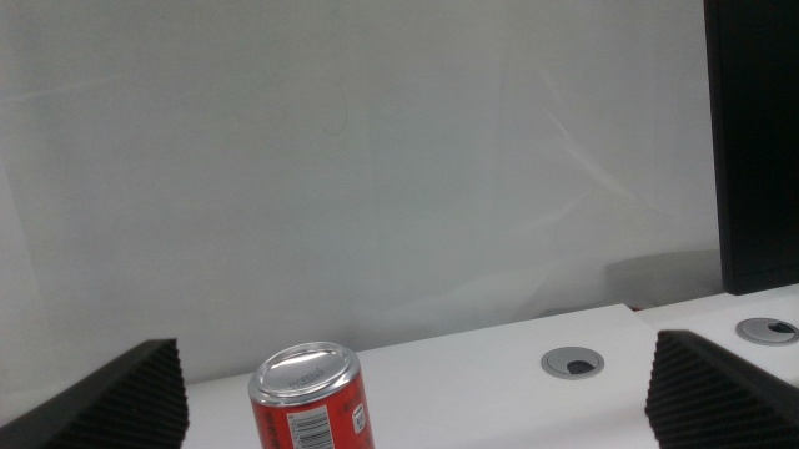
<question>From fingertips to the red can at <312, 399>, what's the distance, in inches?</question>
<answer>6.3</answer>
